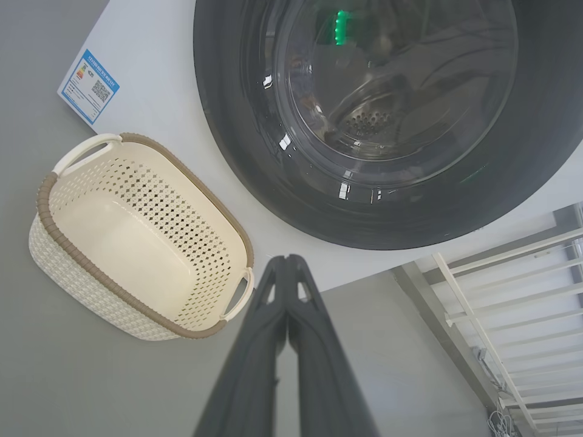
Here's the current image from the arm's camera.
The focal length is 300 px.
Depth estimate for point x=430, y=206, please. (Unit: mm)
Approximately 398 mm.
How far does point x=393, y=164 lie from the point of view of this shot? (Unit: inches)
Approximately 16.6 in.
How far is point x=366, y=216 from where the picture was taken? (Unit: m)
Approximately 0.428 m.
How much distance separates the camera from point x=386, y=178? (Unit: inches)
Approximately 16.6 in.
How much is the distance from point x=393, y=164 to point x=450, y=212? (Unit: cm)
Approximately 10.1 cm.
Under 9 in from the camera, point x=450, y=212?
No.
